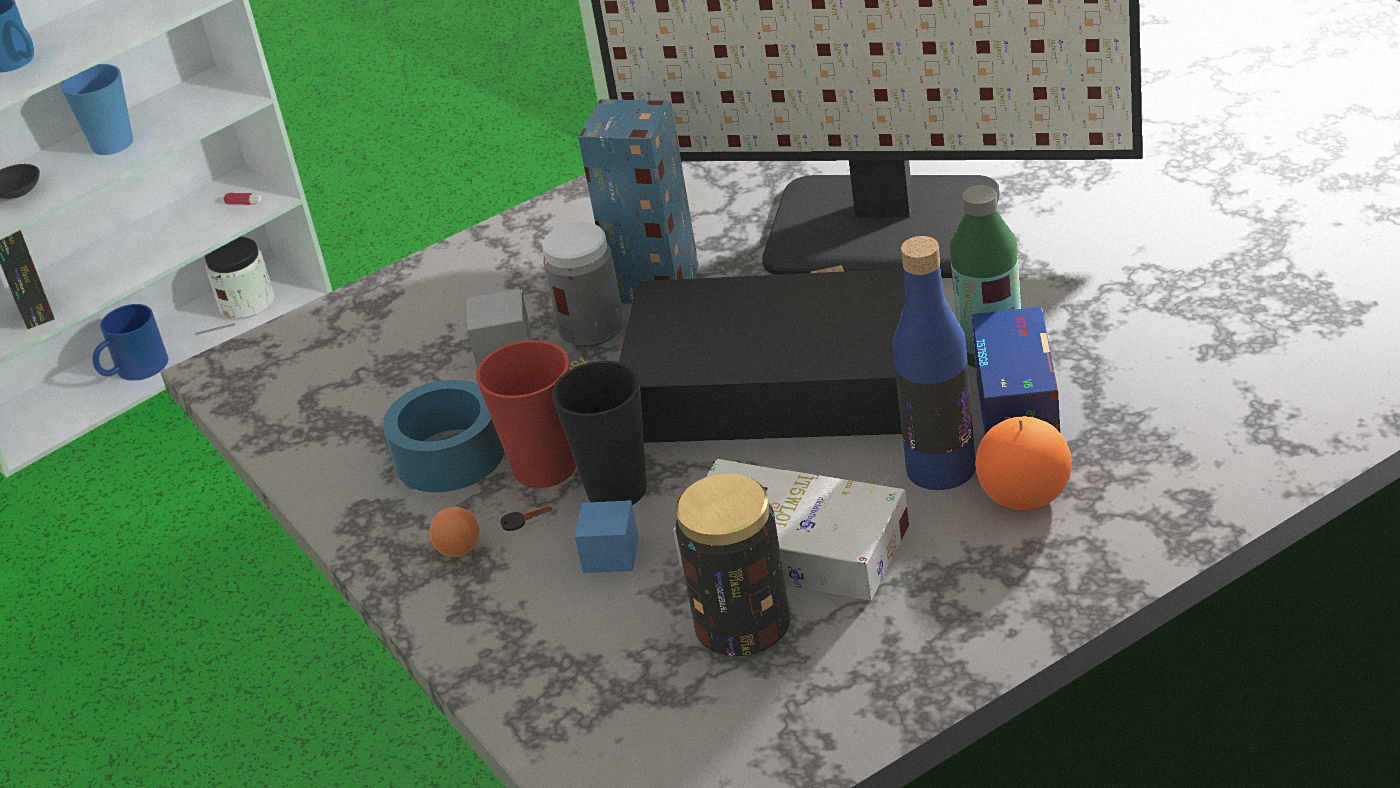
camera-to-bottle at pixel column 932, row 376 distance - 1.86 m
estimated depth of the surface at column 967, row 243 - 1.98 m
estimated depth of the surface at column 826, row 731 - 1.73 m
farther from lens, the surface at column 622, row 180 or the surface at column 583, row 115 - The surface at column 583, row 115
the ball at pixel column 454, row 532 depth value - 1.92 m
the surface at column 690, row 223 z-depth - 2.21 m
